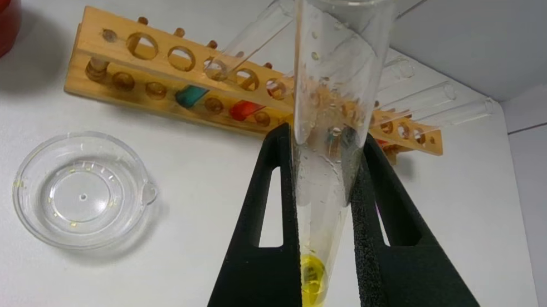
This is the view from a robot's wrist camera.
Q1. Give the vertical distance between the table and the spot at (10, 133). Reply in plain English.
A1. The spot at (10, 133) is 0 mm above the table.

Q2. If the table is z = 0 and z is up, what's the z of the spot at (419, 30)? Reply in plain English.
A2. Measured up from the table, the spot at (419, 30) is at 56 mm.

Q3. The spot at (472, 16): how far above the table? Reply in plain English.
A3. The spot at (472, 16) is 123 mm above the table.

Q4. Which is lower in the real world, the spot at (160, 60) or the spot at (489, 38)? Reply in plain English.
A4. Of the spot at (160, 60) and the spot at (489, 38), the spot at (160, 60) is lower.

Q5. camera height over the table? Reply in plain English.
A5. The lens's height over the table is 345 mm.

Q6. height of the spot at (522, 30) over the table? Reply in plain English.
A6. Measured up from the table, the spot at (522, 30) is at 151 mm.

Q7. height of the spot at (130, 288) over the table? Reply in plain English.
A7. Measured up from the table, the spot at (130, 288) is at 0 mm.

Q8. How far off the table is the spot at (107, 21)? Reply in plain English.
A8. The spot at (107, 21) is 89 mm above the table.

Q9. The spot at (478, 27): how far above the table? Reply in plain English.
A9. Measured up from the table, the spot at (478, 27) is at 115 mm.

